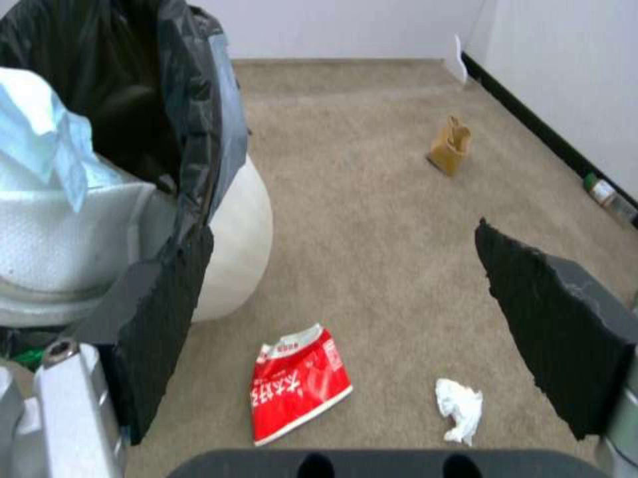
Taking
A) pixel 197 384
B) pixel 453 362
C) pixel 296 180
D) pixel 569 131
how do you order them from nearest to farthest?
pixel 197 384
pixel 453 362
pixel 296 180
pixel 569 131

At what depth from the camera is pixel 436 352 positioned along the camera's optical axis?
62.0 centimetres

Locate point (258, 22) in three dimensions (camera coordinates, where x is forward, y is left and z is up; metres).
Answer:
(0.964, 0.183, 0.492)

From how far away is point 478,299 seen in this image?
727mm

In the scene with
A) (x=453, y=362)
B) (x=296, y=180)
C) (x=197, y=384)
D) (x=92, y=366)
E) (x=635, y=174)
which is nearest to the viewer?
(x=92, y=366)

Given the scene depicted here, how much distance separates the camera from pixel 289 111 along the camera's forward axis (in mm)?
947

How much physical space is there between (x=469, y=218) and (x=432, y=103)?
50.1 cm

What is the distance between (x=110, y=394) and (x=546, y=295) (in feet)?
0.365

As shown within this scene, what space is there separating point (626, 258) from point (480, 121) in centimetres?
57.5

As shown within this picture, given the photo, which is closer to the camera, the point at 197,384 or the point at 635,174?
the point at 197,384

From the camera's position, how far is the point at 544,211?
3.331 feet

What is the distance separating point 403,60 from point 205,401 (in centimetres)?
128.7

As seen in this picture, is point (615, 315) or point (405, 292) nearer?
point (615, 315)

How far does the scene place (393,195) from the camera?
2.809 feet

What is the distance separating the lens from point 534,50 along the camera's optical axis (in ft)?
4.248

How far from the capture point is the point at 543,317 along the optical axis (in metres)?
0.088

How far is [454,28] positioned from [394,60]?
13.14 inches

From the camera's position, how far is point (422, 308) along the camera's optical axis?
0.671 metres

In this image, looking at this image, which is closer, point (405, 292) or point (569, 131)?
point (405, 292)

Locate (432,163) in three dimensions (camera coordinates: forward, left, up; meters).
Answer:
(1.000, -0.348, 0.180)

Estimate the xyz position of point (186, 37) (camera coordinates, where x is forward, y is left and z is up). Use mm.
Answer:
(268, 111, 128)

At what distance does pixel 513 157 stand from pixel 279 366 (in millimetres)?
1094

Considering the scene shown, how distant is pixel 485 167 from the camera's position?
1072 millimetres
